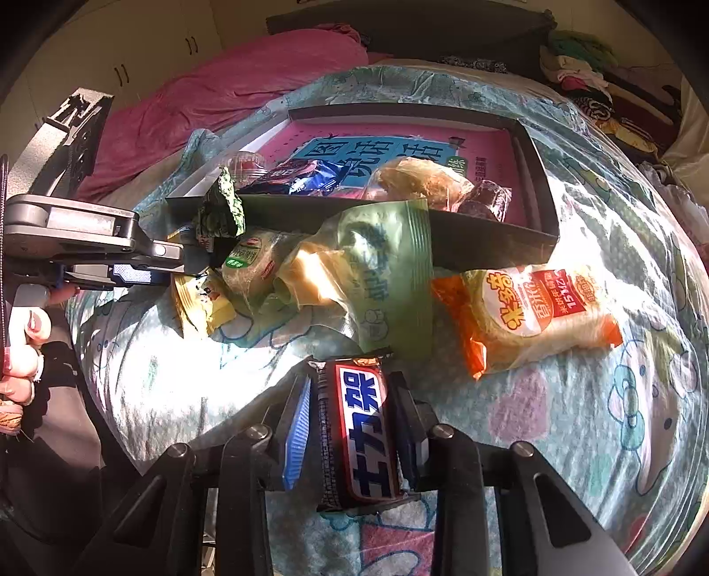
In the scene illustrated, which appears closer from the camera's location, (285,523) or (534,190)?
(285,523)

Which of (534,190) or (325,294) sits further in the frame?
(534,190)

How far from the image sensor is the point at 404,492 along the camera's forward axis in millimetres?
83

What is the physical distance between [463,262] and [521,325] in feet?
0.18

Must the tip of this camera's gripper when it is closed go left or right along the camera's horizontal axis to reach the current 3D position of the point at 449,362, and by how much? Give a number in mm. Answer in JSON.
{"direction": "right", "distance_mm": 43}

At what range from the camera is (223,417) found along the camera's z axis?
12.0cm

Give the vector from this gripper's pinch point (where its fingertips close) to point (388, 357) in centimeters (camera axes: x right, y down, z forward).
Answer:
(1.7, -1.4, -0.1)

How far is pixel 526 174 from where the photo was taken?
0.17 m

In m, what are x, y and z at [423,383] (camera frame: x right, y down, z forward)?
(0.032, 0.033, 0.117)

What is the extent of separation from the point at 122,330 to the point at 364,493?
0.21 metres

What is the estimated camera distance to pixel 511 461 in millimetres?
61

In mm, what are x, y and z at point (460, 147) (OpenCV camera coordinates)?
(109, -162, 221)

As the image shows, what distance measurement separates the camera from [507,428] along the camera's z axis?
0.10 meters

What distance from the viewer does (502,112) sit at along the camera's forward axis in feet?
1.09

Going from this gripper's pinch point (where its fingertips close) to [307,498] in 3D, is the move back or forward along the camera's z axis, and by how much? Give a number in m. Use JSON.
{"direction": "back", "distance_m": 0.031}

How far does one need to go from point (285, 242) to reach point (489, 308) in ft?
0.38

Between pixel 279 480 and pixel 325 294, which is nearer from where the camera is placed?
pixel 279 480

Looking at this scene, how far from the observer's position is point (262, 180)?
0.578ft

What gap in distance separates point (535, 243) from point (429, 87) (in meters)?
0.52

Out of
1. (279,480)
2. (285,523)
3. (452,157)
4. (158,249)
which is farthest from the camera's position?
(452,157)

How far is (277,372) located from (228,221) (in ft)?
0.29

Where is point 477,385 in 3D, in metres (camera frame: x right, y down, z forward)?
(0.056, 0.033, 0.109)

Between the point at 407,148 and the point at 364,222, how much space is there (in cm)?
16.6

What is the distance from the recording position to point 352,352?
5.29 inches

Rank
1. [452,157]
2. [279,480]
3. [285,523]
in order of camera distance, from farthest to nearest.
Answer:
[452,157] → [285,523] → [279,480]

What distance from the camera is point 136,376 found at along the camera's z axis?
0.469 ft

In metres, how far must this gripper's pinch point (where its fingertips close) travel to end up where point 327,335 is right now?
0.03
